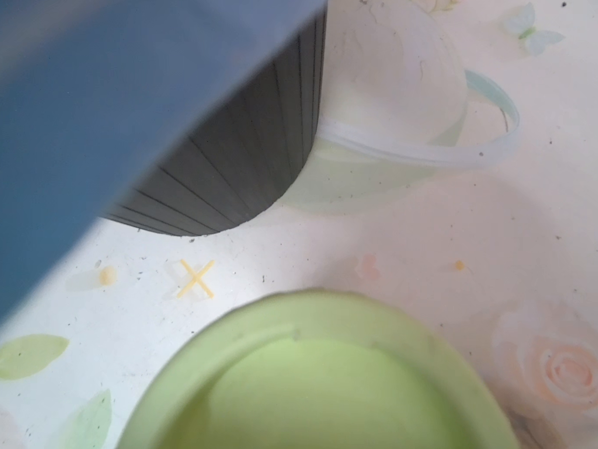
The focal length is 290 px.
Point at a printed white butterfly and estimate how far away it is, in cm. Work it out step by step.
Location: (536, 38)
Edge pixels: (517, 14), (547, 45)
Apparent size = √((547 − 517)² + (45 − 14)²) = 43 px
Real size ≈ 3.3 cm
Distance = focal length × real size ÷ apparent size = 290 × 3.3 ÷ 43 = 22.3 cm
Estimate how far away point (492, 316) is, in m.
0.187
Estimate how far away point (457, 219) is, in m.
0.200
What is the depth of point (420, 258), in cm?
19.6
